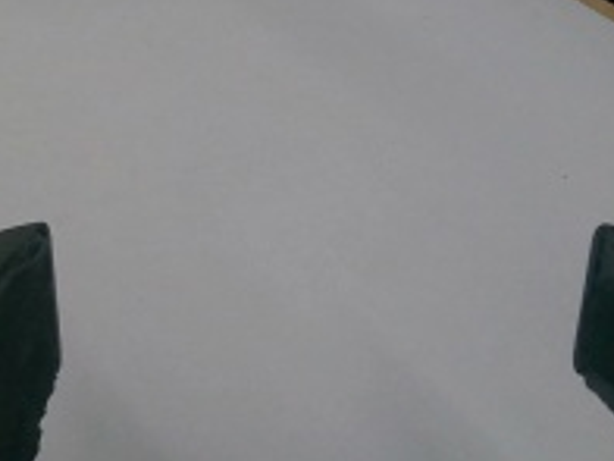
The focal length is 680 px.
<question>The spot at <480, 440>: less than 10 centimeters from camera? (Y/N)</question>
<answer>N</answer>
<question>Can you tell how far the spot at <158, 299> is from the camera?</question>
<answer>It's roughly 17.1 centimeters from the lens.</answer>
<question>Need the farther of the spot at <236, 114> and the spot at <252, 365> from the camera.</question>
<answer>The spot at <236, 114>, it's more distant.</answer>
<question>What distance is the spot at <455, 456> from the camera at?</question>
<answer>That's 16.4 centimeters.</answer>
